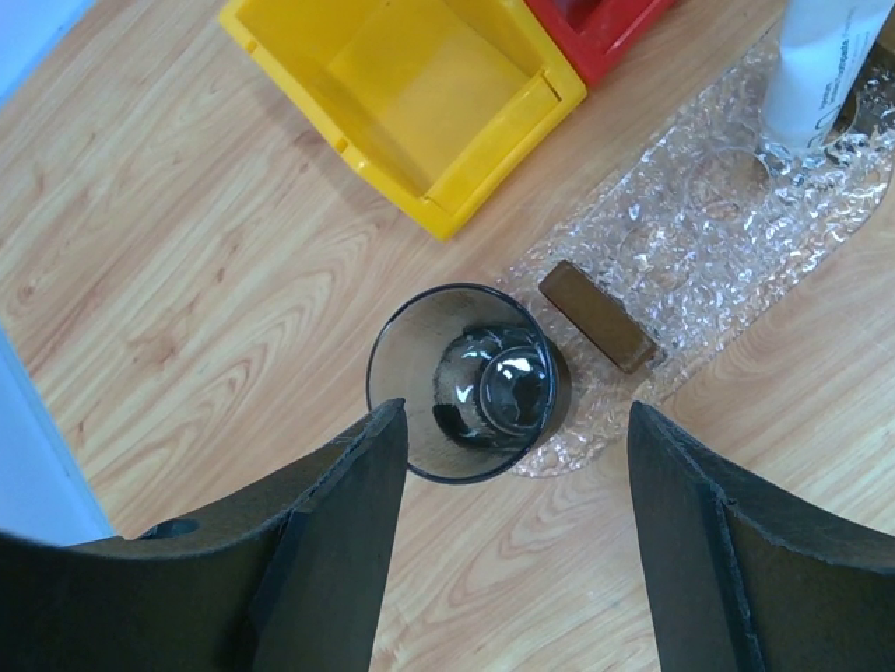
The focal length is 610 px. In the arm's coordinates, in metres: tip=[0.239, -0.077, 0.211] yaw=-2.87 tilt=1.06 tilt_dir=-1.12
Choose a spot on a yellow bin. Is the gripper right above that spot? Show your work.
Yellow bin: at (407, 100)
Spot straight below the gripper: (623, 421)
Offset right in the picture ≈ -0.136 m
Offset up in the picture ≈ 0.208 m
Picture right, in the arm's axes = (cos(yaw), sin(yaw)) = (cos(-2.87), sin(-2.87)) = (-0.963, -0.268)
Picture up, in the arm's axes = (-sin(yaw), cos(yaw)) = (0.268, -0.963)
Move = offset right * picture right + offset up * picture up = -0.136 * (-0.963, -0.268) + 0.208 * (0.268, -0.963) = (0.187, -0.164) m
Goal = tip + move = (0.239, -0.077) + (0.187, -0.164) = (0.426, -0.241) m
Length of the move = sqrt(0.187^2 + (-0.164)^2) = 0.249 m
Lined up (within 0.02 m)? 0.249 >= 0.02, so no
